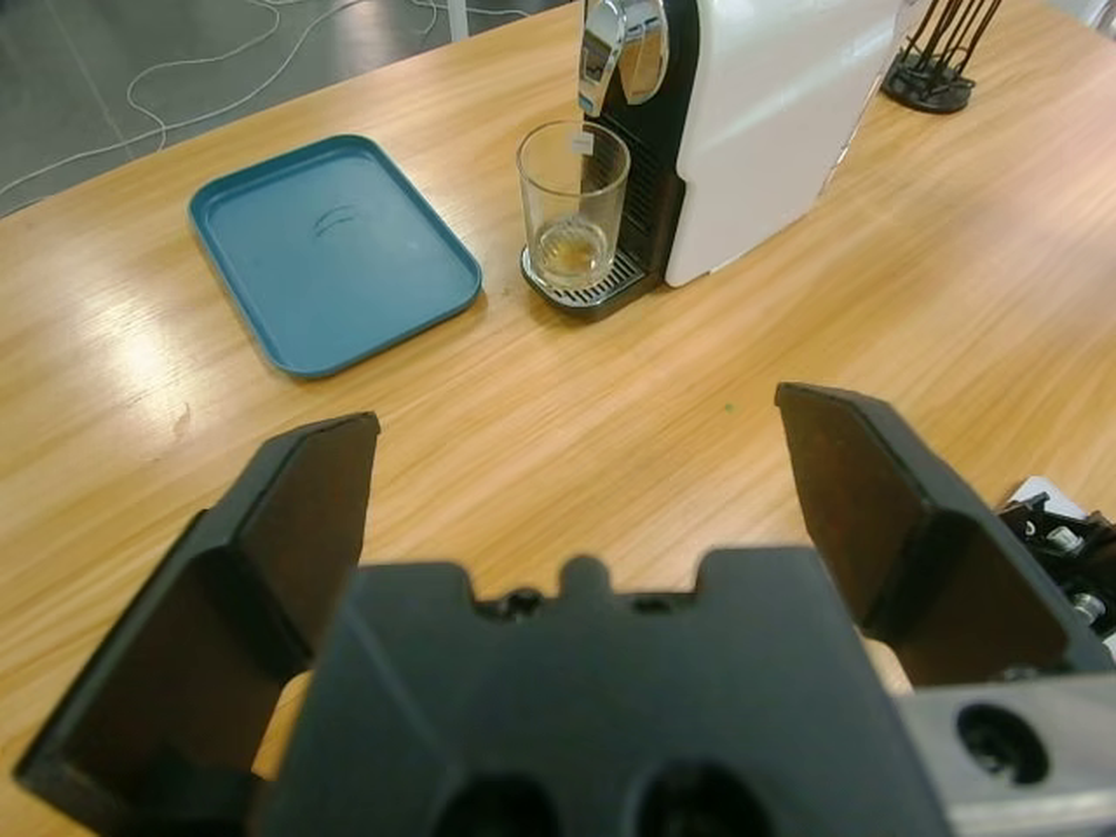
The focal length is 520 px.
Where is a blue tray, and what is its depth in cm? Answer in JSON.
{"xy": [335, 260], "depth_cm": 41.9}
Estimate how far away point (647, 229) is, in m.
0.369
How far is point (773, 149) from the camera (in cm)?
35.0
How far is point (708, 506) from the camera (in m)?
0.342
